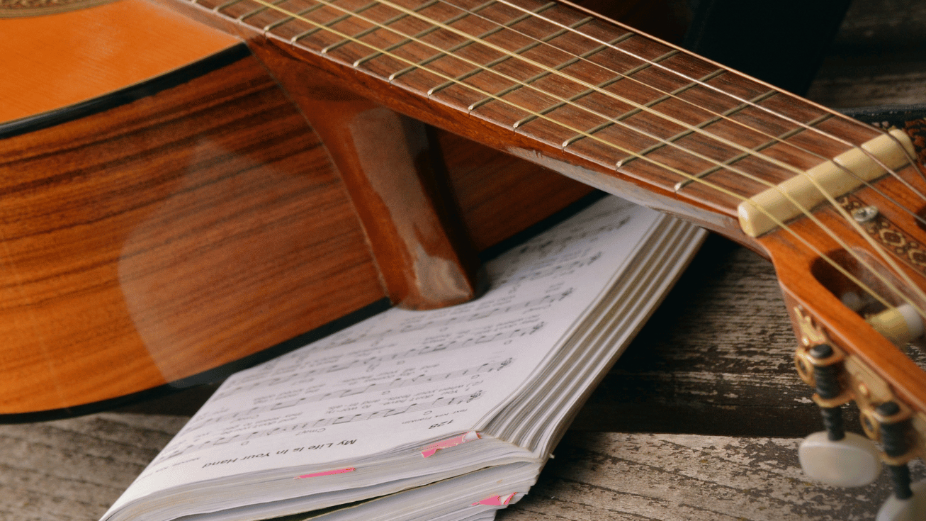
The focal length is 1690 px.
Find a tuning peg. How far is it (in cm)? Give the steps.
Location: (834, 439)
Endpoints: (817, 344), (846, 485)
Size in the image = sqrt((846 - 817)^2 + (485 - 344)^2) = 144 px
Real size: about 3.5 cm
Depth = focal length * real size / size in the image = 1690 * 3.5 / 144 = 41.1 cm
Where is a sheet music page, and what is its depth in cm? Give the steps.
Location: (407, 366)
Endpoints: (113, 507), (656, 220)
Size in the image = sqrt((656 - 113)^2 + (507 - 220)^2) = 614 px
Real size: about 19.8 cm
Depth = focal length * real size / size in the image = 1690 * 19.8 / 614 = 54.5 cm
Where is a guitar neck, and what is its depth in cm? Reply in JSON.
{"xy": [490, 57], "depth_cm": 50.8}
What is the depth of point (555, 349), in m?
0.52
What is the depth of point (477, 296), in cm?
57.3
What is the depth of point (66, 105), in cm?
54.0
